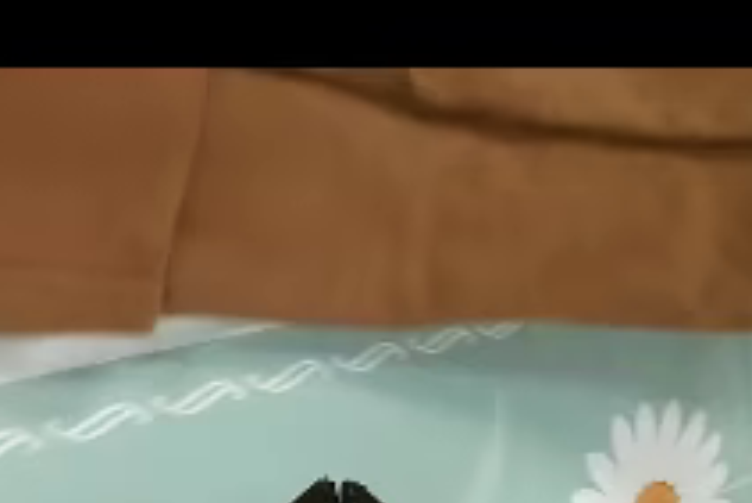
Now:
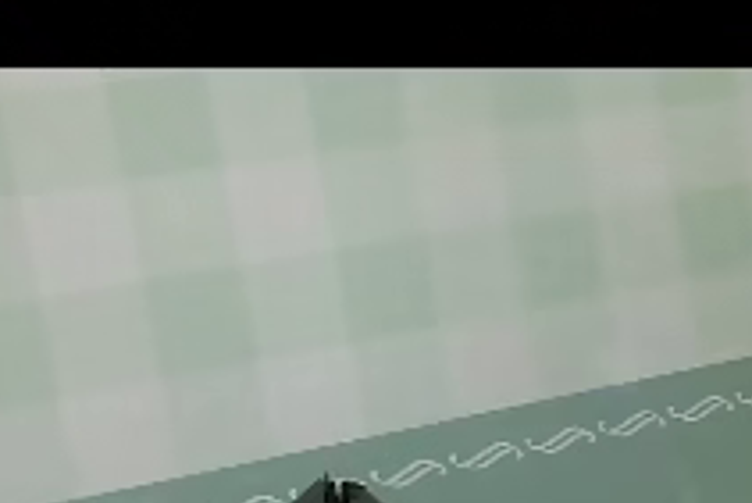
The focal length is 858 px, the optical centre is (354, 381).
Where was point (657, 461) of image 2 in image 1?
[465, 384]
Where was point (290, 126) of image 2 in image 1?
out of view
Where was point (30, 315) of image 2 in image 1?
out of view
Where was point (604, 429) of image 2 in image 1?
[414, 348]
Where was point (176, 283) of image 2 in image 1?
out of view
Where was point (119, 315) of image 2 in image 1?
out of view
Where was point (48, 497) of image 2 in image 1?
out of view
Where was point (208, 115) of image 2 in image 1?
out of view
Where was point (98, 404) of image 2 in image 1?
out of view
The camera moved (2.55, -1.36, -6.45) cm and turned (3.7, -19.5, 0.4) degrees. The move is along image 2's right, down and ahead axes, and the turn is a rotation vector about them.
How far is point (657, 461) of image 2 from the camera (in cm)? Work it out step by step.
In image 1: (465, 384)
Lens distortion: small
Corrected for the turn = (465, 384) rotated by (-3.7, 19.5, -0.4) degrees = (790, 442)
Shift in x = 790 - 657 = 133 px
Pixels from centre = 790 - 354 = 436 px
Depth = (focal length * move right - pixels from centre * move ahead) / shift = (858 * 2.55 - 436 * (-6.45)) / 133 = (2187.9 - (-2812.2)) / 133 = 5000.1 / 133 = 37.6 cm
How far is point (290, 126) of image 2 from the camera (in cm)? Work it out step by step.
In image 1: out of view, so can't triangulate
Estimated depth: about 34.1 cm
